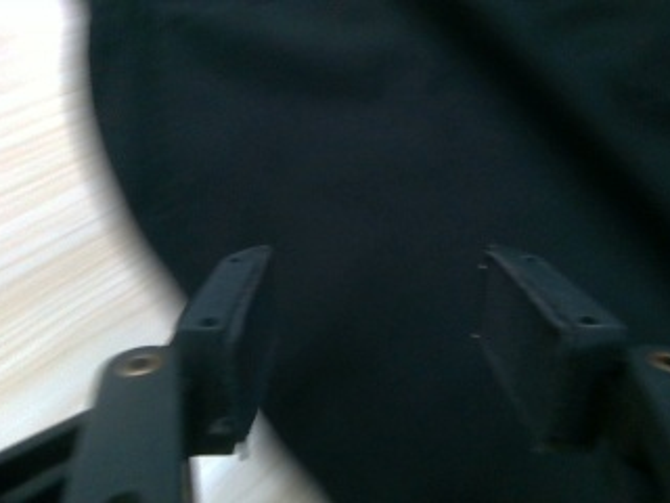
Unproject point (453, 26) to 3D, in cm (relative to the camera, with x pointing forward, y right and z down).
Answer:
(22.0, 5.8, -11.0)

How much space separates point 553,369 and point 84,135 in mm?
193

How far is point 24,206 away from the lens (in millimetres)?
171

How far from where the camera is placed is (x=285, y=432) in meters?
0.13

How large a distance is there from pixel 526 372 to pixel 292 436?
7.2 cm

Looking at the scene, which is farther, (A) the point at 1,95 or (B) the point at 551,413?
(A) the point at 1,95

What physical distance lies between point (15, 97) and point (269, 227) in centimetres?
13.0

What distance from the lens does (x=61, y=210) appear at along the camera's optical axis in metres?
0.17

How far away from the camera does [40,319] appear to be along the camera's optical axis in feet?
0.50

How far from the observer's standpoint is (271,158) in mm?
185

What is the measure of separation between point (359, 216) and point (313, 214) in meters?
0.02

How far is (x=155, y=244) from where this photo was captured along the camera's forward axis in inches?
6.58

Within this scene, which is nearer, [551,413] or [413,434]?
[551,413]

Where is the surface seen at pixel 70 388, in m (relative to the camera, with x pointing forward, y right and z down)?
(0.142, -0.083, 0.043)

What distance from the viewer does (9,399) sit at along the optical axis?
13.9 centimetres

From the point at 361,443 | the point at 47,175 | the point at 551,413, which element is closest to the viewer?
the point at 551,413

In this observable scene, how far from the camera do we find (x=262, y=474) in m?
0.12

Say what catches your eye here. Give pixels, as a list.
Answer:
- black cloth (436,137)
